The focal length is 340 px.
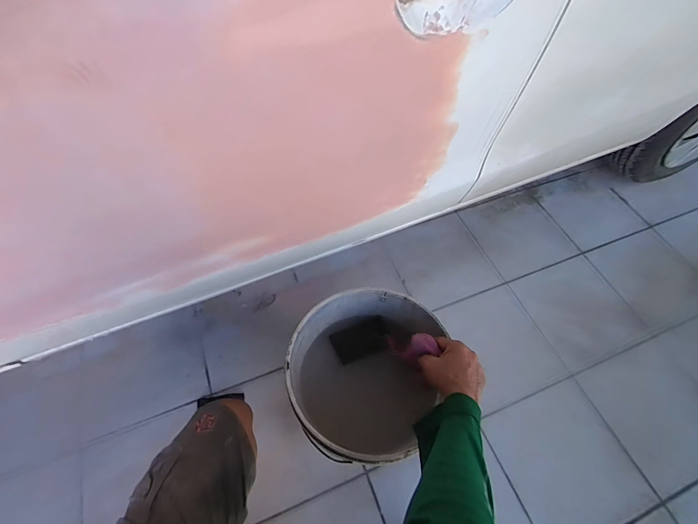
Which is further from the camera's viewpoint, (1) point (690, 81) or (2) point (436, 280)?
(2) point (436, 280)

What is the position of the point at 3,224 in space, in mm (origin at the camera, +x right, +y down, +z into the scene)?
(-381, -41, 380)

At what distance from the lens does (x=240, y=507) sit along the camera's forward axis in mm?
559

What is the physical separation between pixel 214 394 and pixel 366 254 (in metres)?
0.554

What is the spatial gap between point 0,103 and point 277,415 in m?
0.784

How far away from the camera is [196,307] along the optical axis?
987 millimetres

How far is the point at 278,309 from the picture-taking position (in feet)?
3.350

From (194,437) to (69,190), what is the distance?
17.07 inches

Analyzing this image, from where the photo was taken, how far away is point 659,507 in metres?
0.730

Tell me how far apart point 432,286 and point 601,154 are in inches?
23.07

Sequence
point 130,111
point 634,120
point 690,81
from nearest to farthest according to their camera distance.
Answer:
point 130,111 → point 690,81 → point 634,120

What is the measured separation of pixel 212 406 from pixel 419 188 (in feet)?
1.908

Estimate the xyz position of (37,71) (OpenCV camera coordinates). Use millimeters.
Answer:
(-260, -159, 288)

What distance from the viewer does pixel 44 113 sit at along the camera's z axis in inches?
12.33

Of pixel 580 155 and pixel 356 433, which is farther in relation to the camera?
pixel 580 155

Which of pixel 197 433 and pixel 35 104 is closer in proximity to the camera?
pixel 35 104

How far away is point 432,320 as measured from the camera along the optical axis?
0.649 m

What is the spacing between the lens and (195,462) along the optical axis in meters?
0.561

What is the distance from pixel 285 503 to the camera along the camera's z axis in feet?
2.589

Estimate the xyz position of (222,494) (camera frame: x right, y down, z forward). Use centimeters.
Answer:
(-20.1, 36.9, 54.6)

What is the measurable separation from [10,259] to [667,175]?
6.007ft

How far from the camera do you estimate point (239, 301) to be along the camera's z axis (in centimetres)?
101.3

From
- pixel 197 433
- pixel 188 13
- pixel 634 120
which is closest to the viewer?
pixel 188 13
